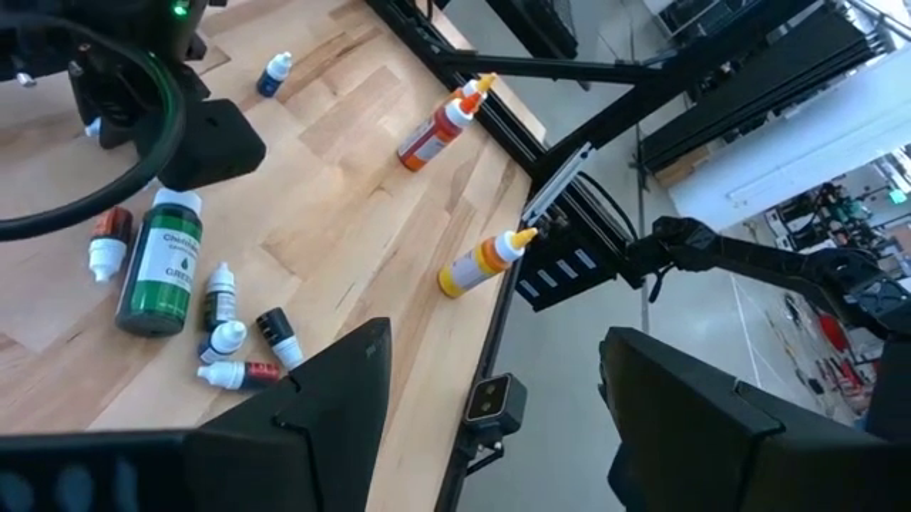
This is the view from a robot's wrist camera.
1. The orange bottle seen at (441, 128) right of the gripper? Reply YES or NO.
NO
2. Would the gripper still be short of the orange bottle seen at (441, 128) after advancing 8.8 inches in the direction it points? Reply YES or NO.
YES
